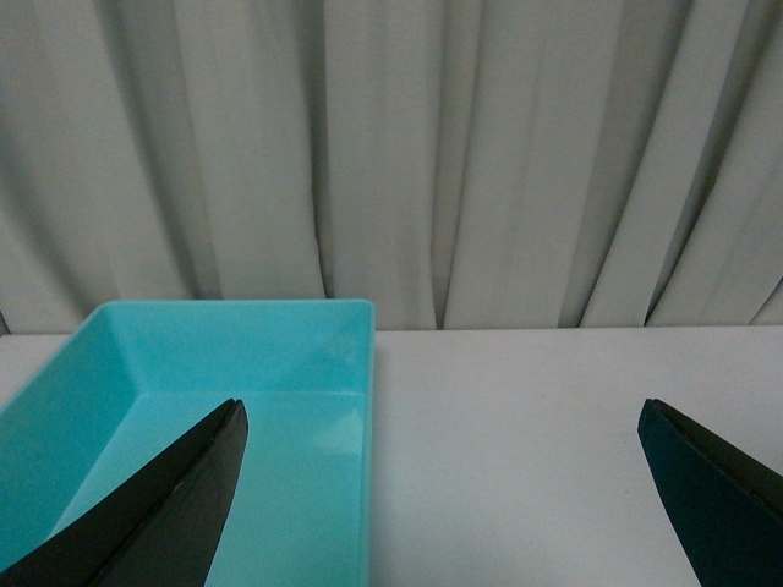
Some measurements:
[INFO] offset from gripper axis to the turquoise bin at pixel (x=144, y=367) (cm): 24.2 left, 21.6 down
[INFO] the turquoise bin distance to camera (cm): 46.1
